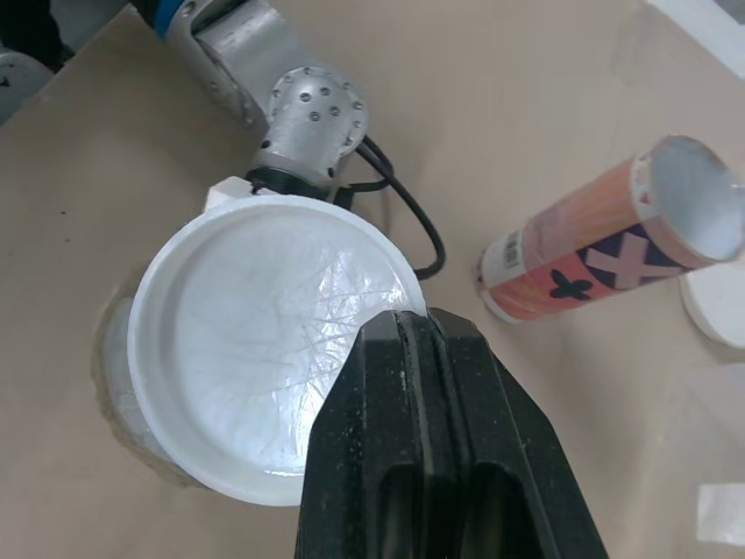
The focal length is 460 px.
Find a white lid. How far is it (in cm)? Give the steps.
Position in the image: (254, 302)
Opposite edges: (174, 459), (340, 209)
Apparent size = √((340 − 174)² + (459 − 209)²) = 300 px
Real size ≈ 6.7 cm
Distance from the camera = focal length × real size ÷ apparent size = 460 × 6.7 ÷ 300 = 10.3 cm
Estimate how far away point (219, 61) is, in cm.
23.3
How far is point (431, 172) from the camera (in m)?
0.344
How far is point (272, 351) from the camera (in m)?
0.112
